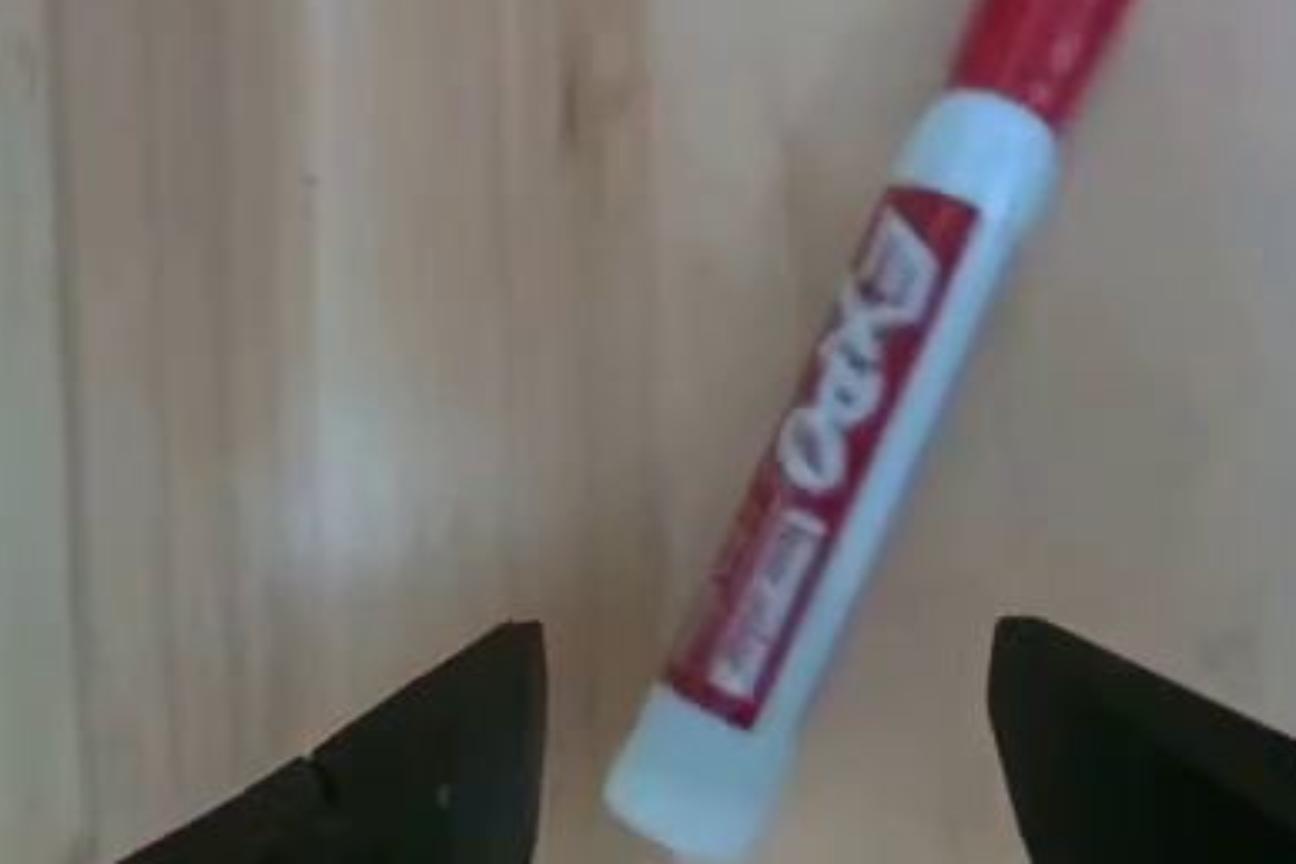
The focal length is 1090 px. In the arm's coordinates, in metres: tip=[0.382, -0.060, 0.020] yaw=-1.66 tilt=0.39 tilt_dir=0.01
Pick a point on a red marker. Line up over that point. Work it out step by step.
Red marker: pixel (708, 758)
Spot straight below the gripper: (773, 654)
Offset right in the picture ≈ -0.008 m
Offset up in the picture ≈ -0.013 m
Picture right, in the arm's axes = (cos(yaw), sin(yaw)) = (cos(-1.66), sin(-1.66)) = (-0.089, -0.996)
Picture up, in the arm's axes = (-sin(yaw), cos(yaw)) = (0.996, -0.089)
Move = offset right × picture right + offset up × picture up = -0.008 × (-0.089, -0.996) + (-0.013) × (0.996, -0.089) = (-0.012, 0.009) m
New position = tip + move = (0.382, -0.060) + (-0.012, 0.009) = (0.370, -0.051) m
Length of the move = √((-0.012)² + 0.009²) = 0.015 m
Lined up already (within 0.02 m)? 0.015 < 0.02, so yes
